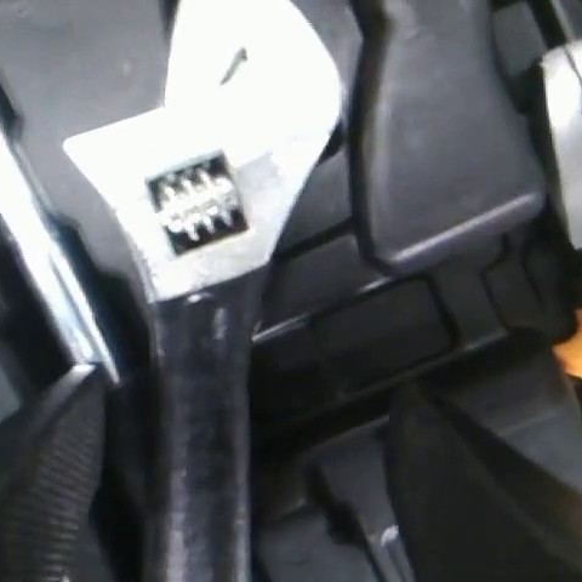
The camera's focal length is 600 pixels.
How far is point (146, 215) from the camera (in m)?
0.110
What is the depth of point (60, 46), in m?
0.113
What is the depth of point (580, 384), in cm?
12.4
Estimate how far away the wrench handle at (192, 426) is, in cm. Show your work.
Actual size ≈ 1.9 cm
Endpoints: (152, 425), (249, 428)
Apparent size = √((249 − 152)² + (428 − 425)²) = 97 px
Depth = focal length × actual size / apparent size = 600 × 1.9 / 97 = 11.8 cm
